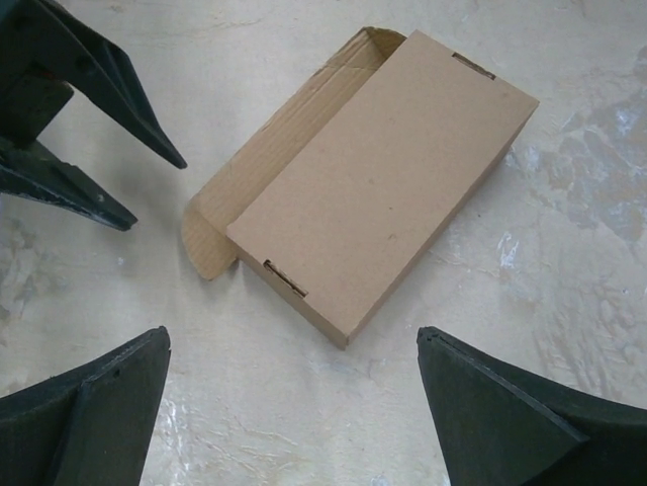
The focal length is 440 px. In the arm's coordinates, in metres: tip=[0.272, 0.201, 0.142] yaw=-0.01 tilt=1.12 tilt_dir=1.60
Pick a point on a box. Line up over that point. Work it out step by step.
Box: at (328, 205)
Where the gripper would land: (313, 354)
Offset right in the picture ~ 0.011 m
Offset up in the picture ~ 0.079 m
Picture right, in the arm's axes = (cos(yaw), sin(yaw)) = (cos(-0.01), sin(-0.01)) = (1.000, -0.010)
Picture up, in the arm's axes = (-sin(yaw), cos(yaw)) = (0.010, 1.000)
Move = offset right * picture right + offset up * picture up = 0.011 * (1.000, -0.010) + 0.079 * (0.010, 1.000) = (0.012, 0.079) m
Goal = tip + move = (0.272, 0.201) + (0.012, 0.079) = (0.284, 0.280) m
Distance to move = sqrt(0.012**2 + 0.079**2) = 0.080 m
Lined up to begin with (within 0.02 m)? 0.080 >= 0.02, so no
